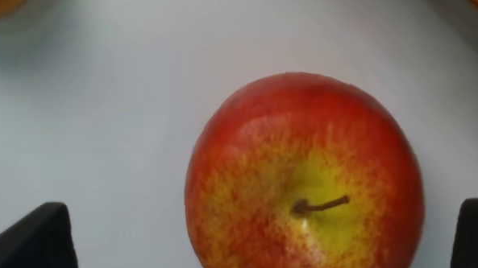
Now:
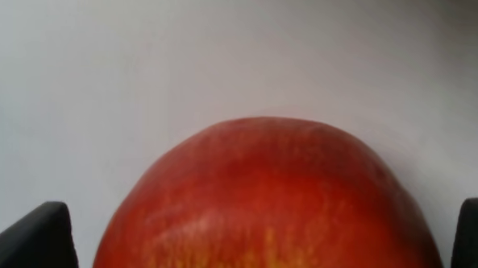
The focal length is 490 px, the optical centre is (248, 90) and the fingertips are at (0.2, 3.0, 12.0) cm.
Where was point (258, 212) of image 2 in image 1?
[324, 114]
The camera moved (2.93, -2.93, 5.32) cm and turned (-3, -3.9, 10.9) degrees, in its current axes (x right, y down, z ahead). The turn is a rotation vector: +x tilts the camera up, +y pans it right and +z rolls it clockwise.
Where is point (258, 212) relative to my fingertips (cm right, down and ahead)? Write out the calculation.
Same point in image 1: (324, 114)
Lens distortion: small
Without the rotation = (324, 114) rotated by (3, 3.9, -10.9) degrees = (359, 70)
Parallax in y = 70 − 212 = -142 px
Pixels from centre = 70 − 90 = -20 px
Depth = (focal length × move down − pixels from centre × move ahead) ÷ parallax = (490 × (-2.93) − (-20) × 5.32) ÷ (-142) = (-1435.7 − (-106.4)) ÷ (-142) = -1329.3 ÷ (-142) = 9.4 cm
Right of the camera = (x − centre x) × depth ÷ focal length = (258 − 248) × 9.4 ÷ 490 = 0.2 cm
Down from the camera = (y − centre y) × depth ÷ focal length = (212 − 90) × 9.4 ÷ 490 = 2.3 cm
From the fingertips = (right, down, depth) − fingertips = (0.2, 2.3, 9.4) − (0.2, 3.0, 12.0) = (0.0, -0.7, -2.6) cm
Would the fingertips close on that exact spot? maybe
